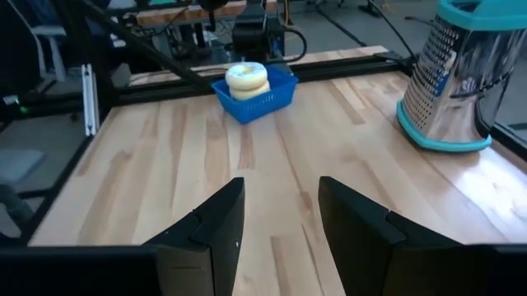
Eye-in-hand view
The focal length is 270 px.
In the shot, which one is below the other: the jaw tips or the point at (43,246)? the point at (43,246)
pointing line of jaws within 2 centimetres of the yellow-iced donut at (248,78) nope
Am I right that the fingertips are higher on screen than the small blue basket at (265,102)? nope
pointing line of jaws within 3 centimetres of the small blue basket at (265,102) nope
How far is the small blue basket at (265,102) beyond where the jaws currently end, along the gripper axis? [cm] 43.5 centimetres
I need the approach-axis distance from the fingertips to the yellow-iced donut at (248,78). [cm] 42.3 centimetres
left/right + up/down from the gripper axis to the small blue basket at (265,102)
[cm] left 0.4 centimetres and down 5.1 centimetres
